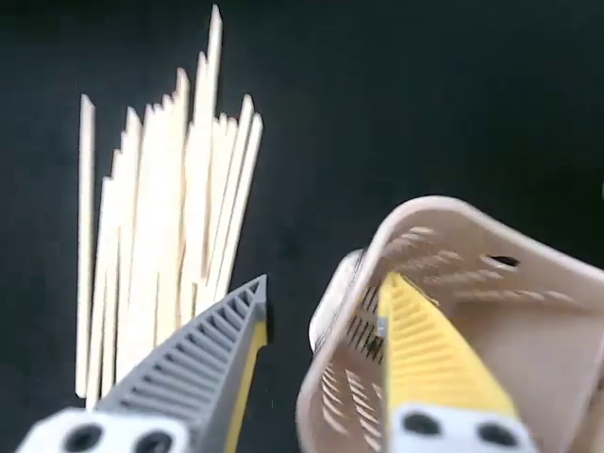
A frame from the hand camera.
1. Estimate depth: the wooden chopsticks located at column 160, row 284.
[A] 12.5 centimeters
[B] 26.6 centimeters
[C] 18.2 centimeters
[B] 26.6 centimeters
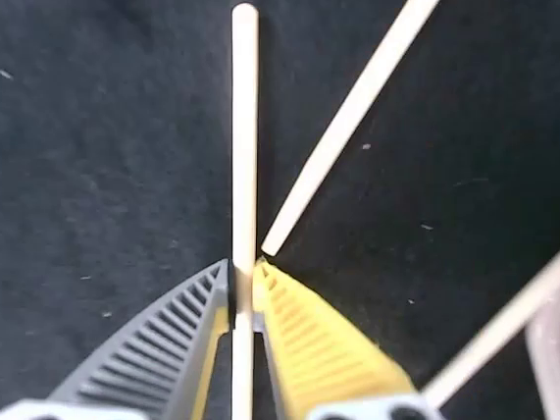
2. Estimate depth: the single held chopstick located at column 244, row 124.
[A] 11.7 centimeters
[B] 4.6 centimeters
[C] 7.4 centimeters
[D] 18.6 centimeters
[A] 11.7 centimeters
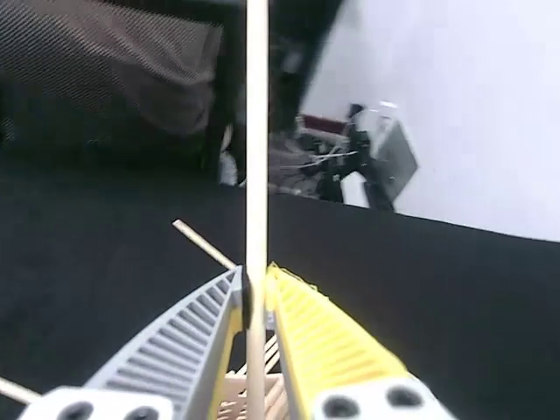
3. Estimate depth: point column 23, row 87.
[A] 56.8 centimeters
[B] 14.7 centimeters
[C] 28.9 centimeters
[A] 56.8 centimeters
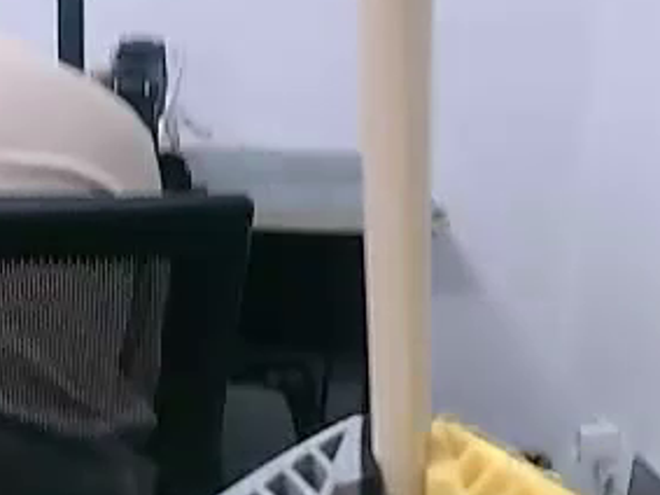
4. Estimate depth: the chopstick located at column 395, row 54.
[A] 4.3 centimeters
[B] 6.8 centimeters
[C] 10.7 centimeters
[C] 10.7 centimeters
